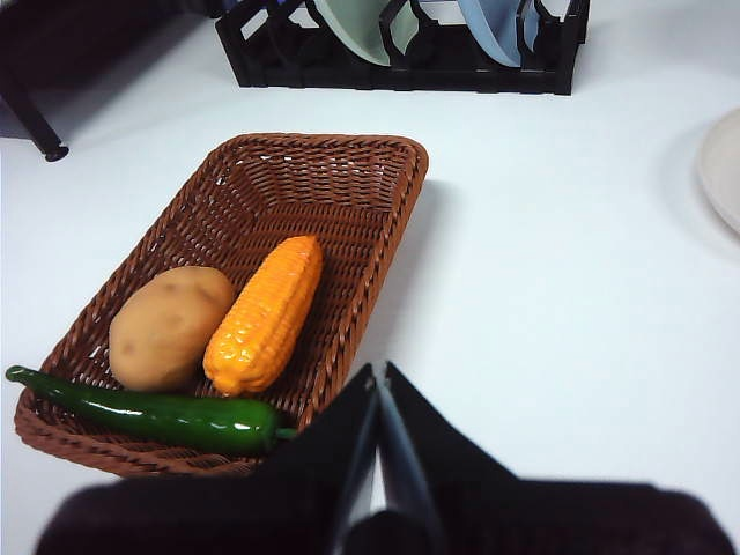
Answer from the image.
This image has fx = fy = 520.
- How far into the scene is the dark green cucumber, counting from the camera in centimetres?
- 30.8 centimetres.
- How far into the scene is the orange-yellow corn, counting from the camera in centimetres?
- 32.4 centimetres.
- How far into the scene is the tan potato, counting from the camera in centimetres?
- 32.5 centimetres.
